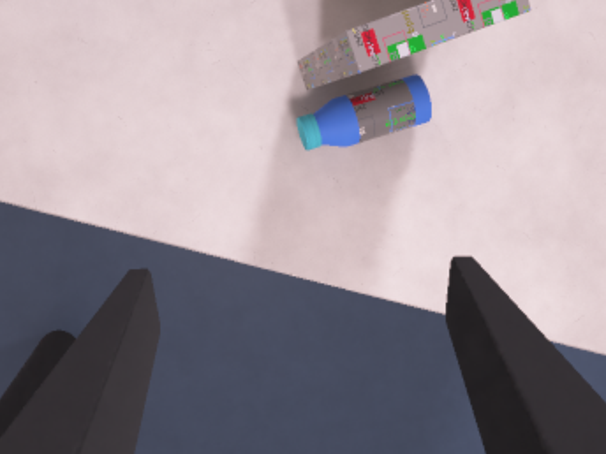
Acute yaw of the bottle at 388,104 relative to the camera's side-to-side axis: 16 degrees
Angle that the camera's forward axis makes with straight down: 13 degrees
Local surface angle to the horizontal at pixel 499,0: 0 degrees
